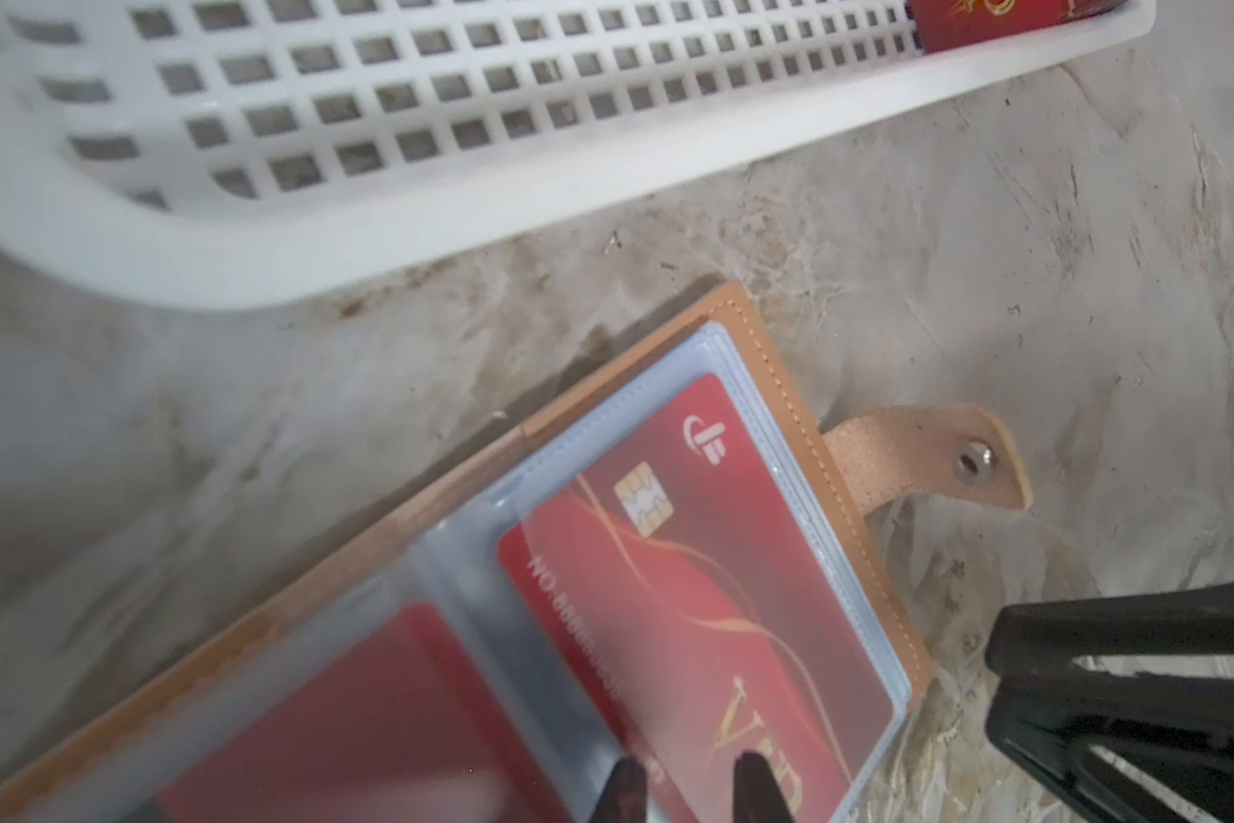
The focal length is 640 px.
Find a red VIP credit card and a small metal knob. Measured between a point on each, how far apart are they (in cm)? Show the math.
Red VIP credit card: pixel (659, 564), depth ≈ 11.4 cm
Small metal knob: pixel (977, 462), depth ≈ 12.6 cm
Offset across the image ≈ 6.4 cm
Depth offset = 12.6 - 11.4 = 1.2 cm
Total distance = √(offset across the image² + depth offset²) = √(6.4² + 1.2²) = 6.5 cm
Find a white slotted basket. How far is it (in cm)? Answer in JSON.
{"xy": [236, 69], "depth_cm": 9.3}
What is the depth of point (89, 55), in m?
0.084
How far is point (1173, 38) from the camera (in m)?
0.315
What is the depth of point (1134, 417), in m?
0.245
